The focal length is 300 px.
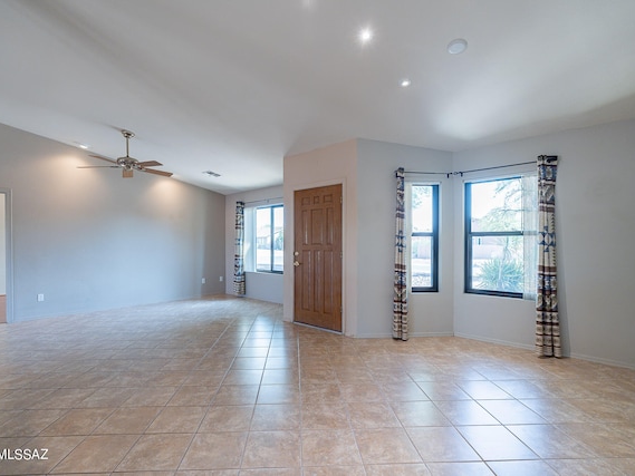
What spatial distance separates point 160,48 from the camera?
2.59 metres

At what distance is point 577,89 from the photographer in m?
2.81

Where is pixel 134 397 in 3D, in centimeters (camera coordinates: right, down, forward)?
(-152, 132, 244)

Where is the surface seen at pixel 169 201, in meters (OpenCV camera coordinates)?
(-3.36, -0.83, 6.69)

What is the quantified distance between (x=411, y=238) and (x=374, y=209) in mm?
647

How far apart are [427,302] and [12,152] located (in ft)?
22.6

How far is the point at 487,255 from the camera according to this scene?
13.4ft

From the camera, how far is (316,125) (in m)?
3.75

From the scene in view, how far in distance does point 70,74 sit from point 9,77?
0.88 metres

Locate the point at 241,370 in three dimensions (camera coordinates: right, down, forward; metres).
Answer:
(-0.77, 1.34, 3.01)

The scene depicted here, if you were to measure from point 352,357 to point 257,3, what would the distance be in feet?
11.0

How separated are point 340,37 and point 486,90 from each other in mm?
1528

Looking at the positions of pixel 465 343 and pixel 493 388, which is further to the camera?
pixel 465 343

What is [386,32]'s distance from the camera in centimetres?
225

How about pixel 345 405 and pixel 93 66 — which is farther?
pixel 93 66

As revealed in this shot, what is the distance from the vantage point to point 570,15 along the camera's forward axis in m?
2.06

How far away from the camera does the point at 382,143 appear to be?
4.11 metres

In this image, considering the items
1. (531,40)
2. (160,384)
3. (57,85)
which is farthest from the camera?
(57,85)

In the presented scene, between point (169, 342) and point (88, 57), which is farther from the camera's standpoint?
point (169, 342)

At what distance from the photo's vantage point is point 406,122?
3.55 meters

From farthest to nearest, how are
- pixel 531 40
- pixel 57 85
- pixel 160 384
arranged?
pixel 57 85
pixel 160 384
pixel 531 40

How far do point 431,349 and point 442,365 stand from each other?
0.50 meters

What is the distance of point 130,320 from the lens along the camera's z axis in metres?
4.90
